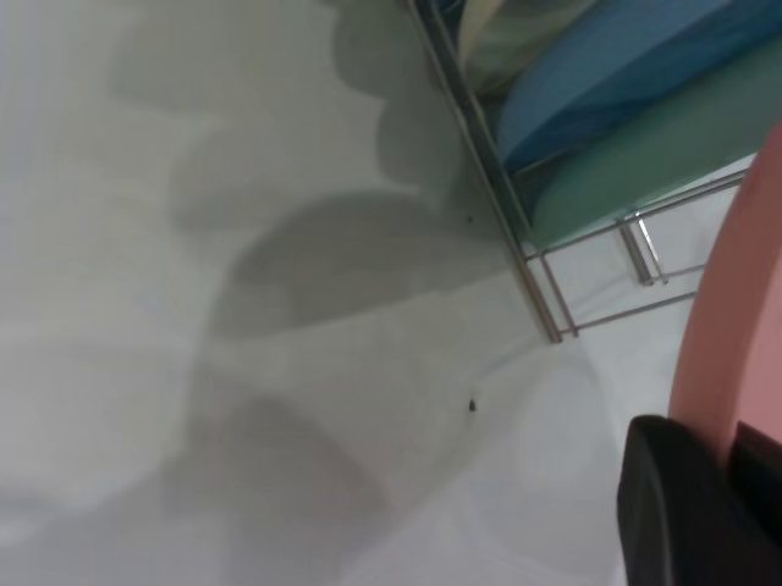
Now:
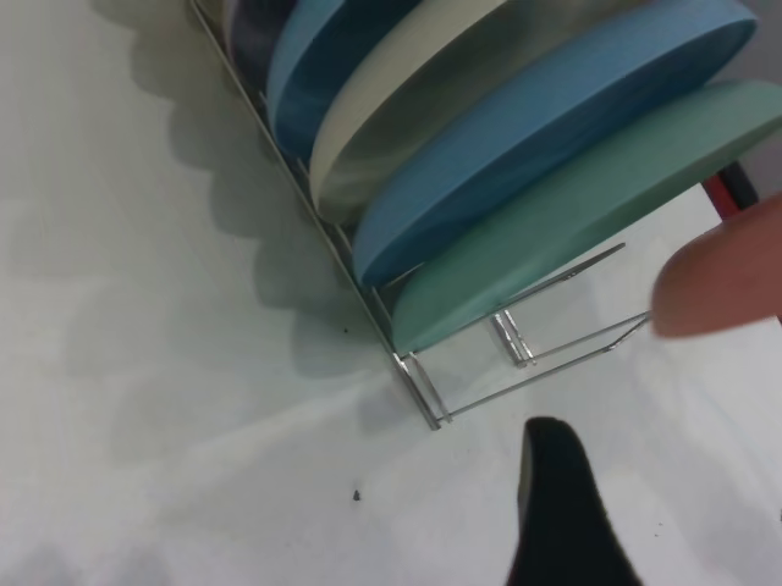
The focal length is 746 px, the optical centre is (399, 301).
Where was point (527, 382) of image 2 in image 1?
[652, 306]
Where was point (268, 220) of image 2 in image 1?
[396, 79]
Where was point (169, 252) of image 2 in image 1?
[288, 100]
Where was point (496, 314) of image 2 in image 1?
[630, 223]
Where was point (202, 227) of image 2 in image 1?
[325, 76]
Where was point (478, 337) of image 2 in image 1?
[606, 247]
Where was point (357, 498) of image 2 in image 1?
[472, 409]
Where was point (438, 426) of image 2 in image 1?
[559, 339]
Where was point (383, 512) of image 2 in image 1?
[496, 426]
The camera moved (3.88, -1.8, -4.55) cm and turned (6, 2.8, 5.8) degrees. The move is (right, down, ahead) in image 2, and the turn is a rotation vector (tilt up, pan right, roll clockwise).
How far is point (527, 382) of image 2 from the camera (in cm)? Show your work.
Match in image 1: (652, 306)
Lens distortion: small
With the camera's turn undone = (652, 306) rotated by (-6, -2.8, -5.8) degrees = (616, 360)
Disparity in x = 616 - 527 = 89 px
Pixels from centre = 616 - 399 = 217 px
Depth = (focal length * move right - pixels from centre * move ahead) / disparity = (746 * 3.88 - 217 * (-4.55)) / 89 = (2894.48 - (-987.35)) / 89 = 3881.83 / 89 = 43.6 cm
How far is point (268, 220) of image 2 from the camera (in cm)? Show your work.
Match in image 1: (396, 79)
Lens distortion: small
With the camera's turn undone = (396, 79) rotated by (-6, -2.8, -5.8) degrees = (342, 164)
Disparity in x = 342 - 268 = 74 px
Pixels from centre = 342 - 399 = -57 px
Depth = (focal length * move right - pixels from centre * move ahead) / disparity = (746 * 3.88 - (-57) * (-4.55)) / 74 = (2894.48 - 259.35) / 74 = 2635.13 / 74 = 35.6 cm
